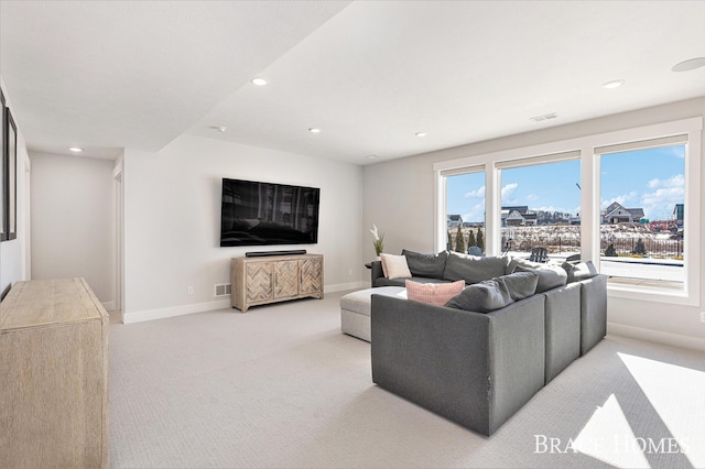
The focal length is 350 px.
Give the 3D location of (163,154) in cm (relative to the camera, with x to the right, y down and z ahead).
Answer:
(-253, -107, 473)

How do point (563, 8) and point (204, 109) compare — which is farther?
point (204, 109)

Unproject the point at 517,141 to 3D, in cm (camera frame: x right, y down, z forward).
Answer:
(226, -128, 484)

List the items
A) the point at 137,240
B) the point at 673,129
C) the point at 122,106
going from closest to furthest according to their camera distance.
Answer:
the point at 122,106, the point at 673,129, the point at 137,240

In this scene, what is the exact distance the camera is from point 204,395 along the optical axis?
8.36ft

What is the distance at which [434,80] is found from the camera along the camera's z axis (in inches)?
120

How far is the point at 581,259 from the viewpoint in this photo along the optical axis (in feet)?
14.3

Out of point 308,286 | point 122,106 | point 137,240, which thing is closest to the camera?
point 122,106

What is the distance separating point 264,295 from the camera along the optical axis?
521 cm

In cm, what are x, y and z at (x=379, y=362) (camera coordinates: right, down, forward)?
(20, 96, 264)

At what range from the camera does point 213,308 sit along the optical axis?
5168 mm

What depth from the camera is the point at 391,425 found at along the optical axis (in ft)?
7.07

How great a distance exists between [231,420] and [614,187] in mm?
4640

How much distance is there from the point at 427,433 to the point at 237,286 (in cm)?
373

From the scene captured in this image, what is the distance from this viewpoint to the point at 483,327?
6.57ft

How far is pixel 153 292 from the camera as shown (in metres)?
4.66

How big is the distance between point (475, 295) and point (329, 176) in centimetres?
482

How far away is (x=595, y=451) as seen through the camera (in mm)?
1906

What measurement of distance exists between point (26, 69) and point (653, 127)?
5.48 meters

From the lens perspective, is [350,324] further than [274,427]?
Yes

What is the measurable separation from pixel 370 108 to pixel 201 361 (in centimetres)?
299

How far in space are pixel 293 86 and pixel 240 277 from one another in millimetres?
2893

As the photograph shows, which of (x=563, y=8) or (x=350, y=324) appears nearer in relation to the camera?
(x=563, y=8)
